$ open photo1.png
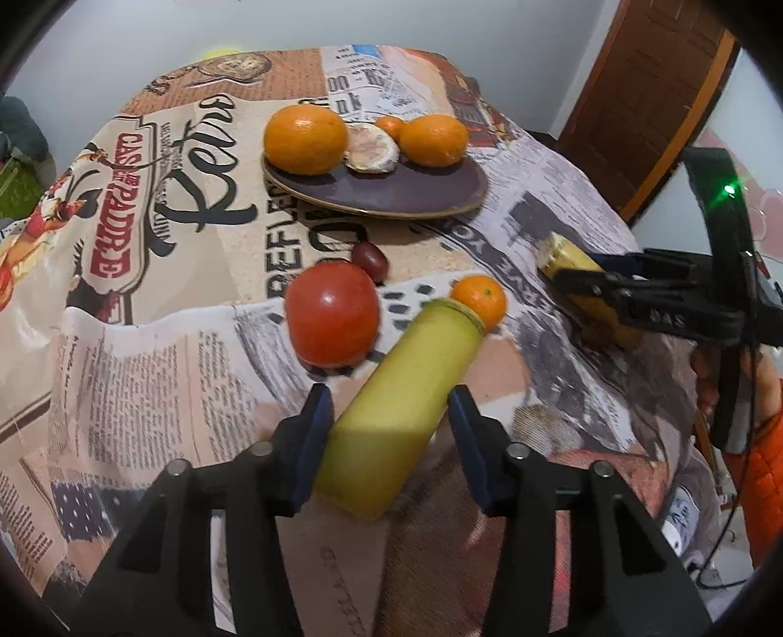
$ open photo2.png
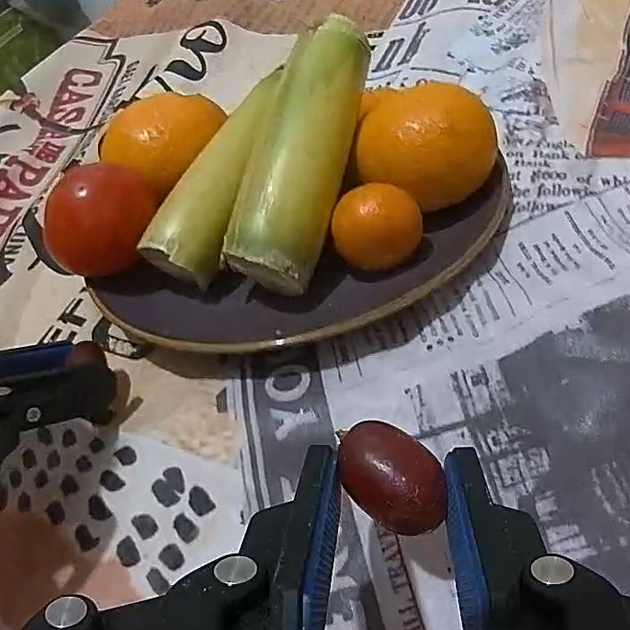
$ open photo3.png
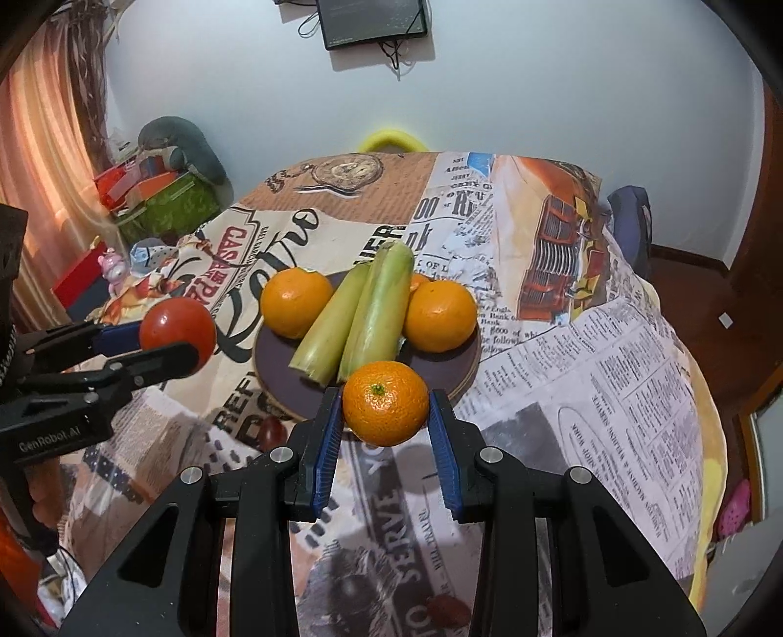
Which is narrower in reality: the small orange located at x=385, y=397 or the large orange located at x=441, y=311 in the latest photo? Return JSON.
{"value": "small orange"}

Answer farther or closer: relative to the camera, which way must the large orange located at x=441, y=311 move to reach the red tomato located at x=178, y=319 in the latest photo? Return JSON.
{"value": "closer"}

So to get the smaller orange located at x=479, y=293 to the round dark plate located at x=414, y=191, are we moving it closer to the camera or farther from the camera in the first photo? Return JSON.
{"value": "farther"}

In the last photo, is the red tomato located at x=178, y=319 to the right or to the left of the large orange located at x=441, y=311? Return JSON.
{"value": "left"}

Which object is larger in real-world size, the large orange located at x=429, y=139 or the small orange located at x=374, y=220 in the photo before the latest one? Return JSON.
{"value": "large orange"}

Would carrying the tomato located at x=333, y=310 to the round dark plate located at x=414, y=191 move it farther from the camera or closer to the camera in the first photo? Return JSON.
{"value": "farther"}

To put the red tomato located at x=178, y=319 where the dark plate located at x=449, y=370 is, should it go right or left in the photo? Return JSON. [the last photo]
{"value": "right"}

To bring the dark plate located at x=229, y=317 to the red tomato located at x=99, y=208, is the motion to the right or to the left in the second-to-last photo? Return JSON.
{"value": "left"}

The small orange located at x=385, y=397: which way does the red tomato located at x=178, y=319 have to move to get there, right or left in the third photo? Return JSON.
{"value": "right"}

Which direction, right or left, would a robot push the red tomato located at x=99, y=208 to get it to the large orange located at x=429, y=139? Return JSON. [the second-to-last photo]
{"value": "right"}

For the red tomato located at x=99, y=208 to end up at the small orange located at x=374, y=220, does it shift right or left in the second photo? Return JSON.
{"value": "right"}

